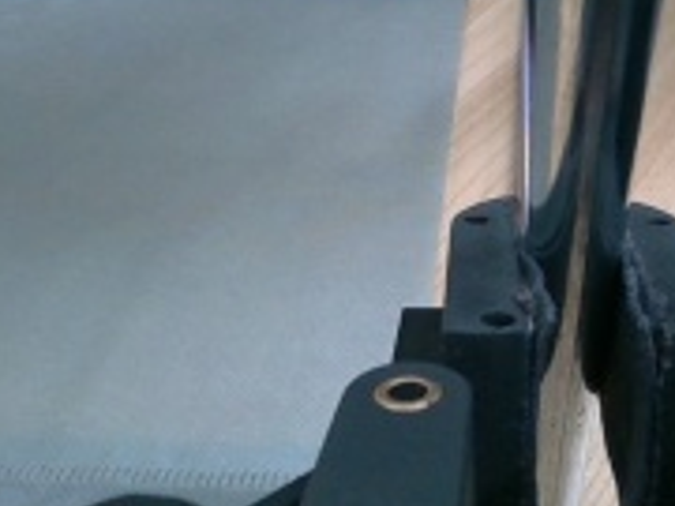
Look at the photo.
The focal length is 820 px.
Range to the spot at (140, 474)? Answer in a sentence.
Its depth is about 18.5 cm.

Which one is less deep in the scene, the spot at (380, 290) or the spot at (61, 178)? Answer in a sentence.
The closer one is the spot at (380, 290).

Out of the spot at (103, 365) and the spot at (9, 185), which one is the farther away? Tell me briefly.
The spot at (9, 185), I'd say.

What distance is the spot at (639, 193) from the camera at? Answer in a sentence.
It's about 22.4 cm away.

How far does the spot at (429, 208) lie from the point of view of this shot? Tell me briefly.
Around 23.1 cm.

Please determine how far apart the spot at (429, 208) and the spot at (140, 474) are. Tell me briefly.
Close to 10.1 cm.

